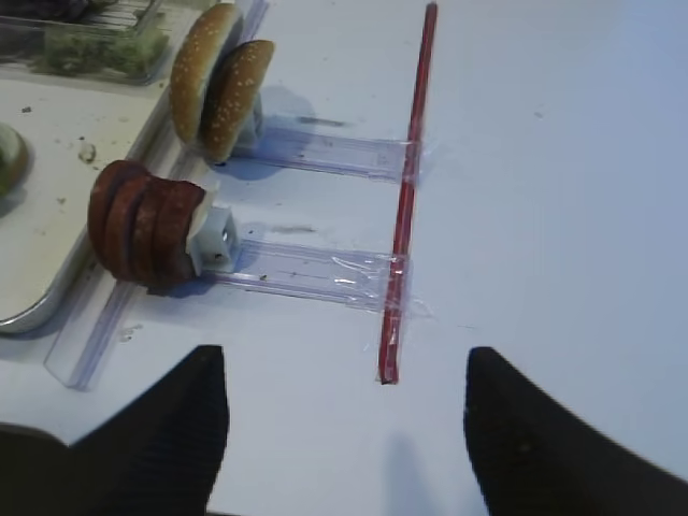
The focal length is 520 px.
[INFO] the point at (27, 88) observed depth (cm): 43.3
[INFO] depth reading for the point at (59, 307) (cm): 31.7
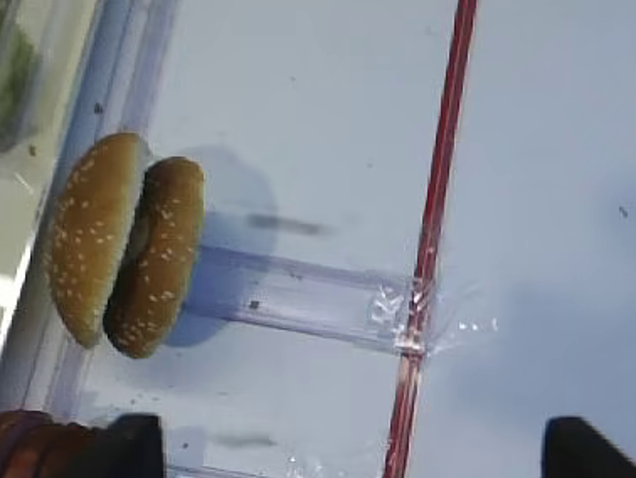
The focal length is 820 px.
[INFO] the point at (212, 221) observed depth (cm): 43.1
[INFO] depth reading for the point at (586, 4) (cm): 45.9
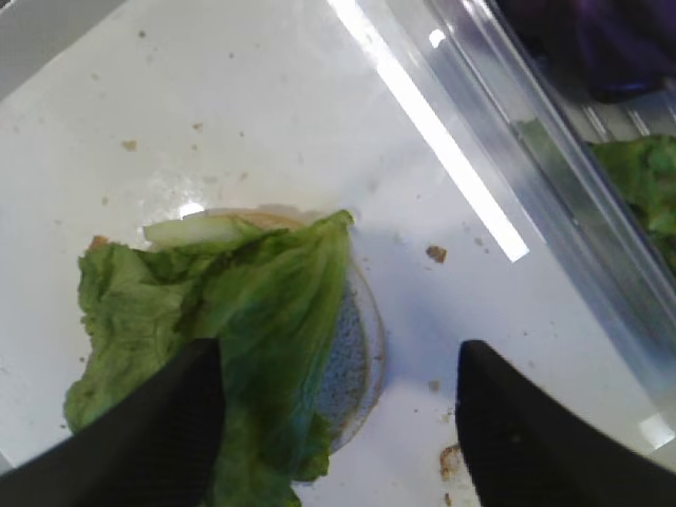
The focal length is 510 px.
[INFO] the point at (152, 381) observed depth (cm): 9.7
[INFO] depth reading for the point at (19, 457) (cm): 19.6
